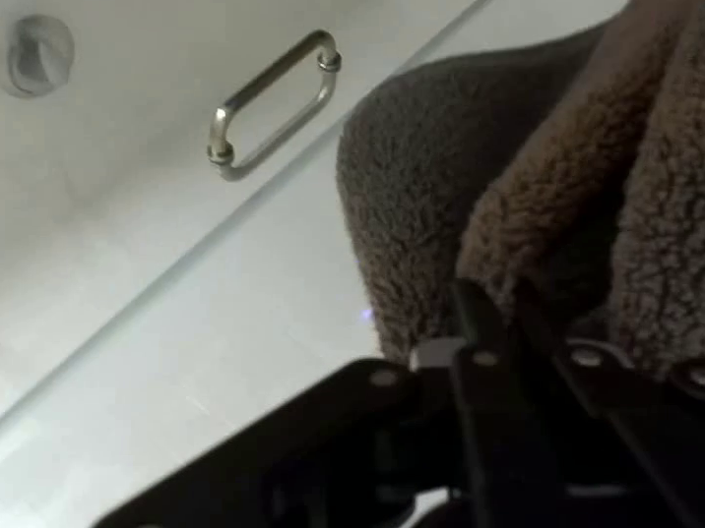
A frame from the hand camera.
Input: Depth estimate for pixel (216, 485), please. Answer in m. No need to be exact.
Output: The camera is 0.10 m from pixel (216, 485).
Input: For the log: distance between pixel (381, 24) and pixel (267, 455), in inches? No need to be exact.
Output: Close to 83 in.
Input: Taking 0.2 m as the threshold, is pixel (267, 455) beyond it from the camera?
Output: No.
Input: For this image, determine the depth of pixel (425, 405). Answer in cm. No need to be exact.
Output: It's 12 cm away.
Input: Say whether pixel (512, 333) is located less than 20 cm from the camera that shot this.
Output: Yes.
